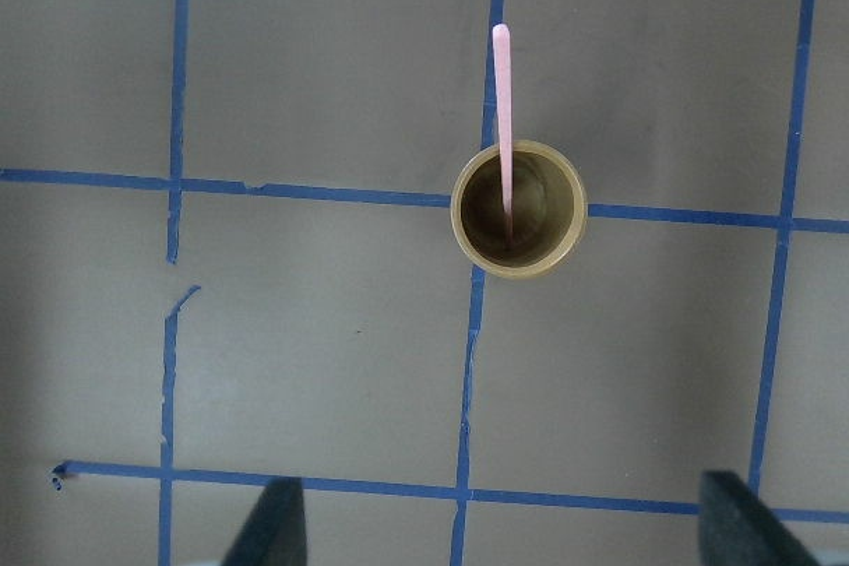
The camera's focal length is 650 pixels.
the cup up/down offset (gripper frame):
5 cm up
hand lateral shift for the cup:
6 cm right
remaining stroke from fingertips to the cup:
26 cm
